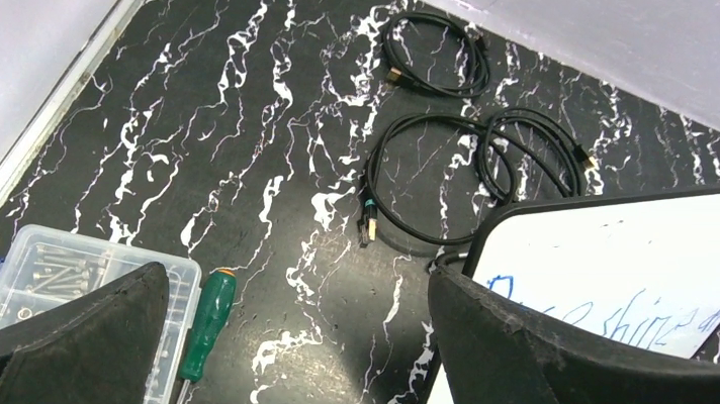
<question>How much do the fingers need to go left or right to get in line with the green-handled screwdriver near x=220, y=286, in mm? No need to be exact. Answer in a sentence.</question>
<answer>I'd say 64mm to the left.</answer>
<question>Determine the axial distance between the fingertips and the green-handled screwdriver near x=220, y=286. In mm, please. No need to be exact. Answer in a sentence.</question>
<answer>It's 101mm.</answer>
